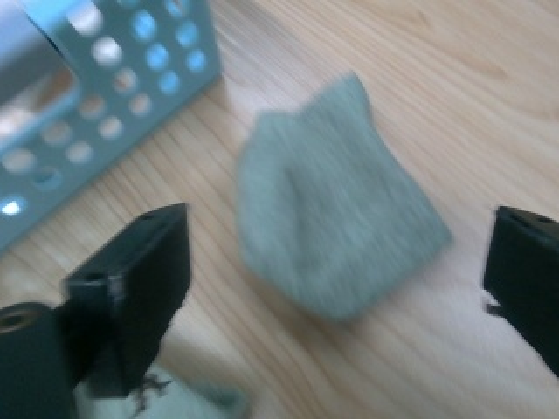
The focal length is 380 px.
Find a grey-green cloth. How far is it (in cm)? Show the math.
Position in the image: (343, 229)
Edges: (268, 114), (378, 300)
Size in the image = sqrt((378 - 268)**2 + (300 - 114)**2) = 216 px
Actual size ~ 8.6 cm
Distance from the camera = focal length * actual size / size in the image = 380 * 8.6 / 216 = 15.1 cm
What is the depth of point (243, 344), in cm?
14.6
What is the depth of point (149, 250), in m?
0.074
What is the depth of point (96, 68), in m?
0.125
